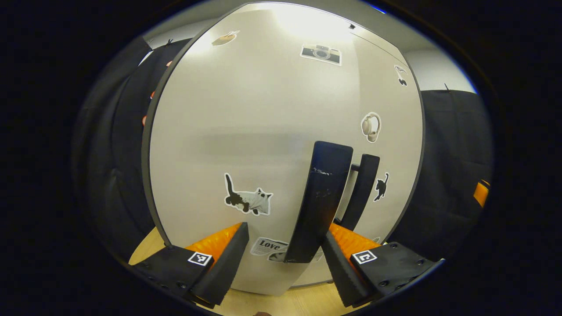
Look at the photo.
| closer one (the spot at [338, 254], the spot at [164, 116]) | The spot at [338, 254] |
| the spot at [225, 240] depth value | 0.096 meters |
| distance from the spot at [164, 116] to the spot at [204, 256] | 0.154 meters |
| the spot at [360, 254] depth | 0.060 meters |
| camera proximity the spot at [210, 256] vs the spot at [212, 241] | The spot at [210, 256] |
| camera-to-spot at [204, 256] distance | 0.061 meters |
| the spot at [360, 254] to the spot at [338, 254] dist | 0.017 meters |
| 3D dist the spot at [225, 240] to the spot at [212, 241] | 0.012 meters |
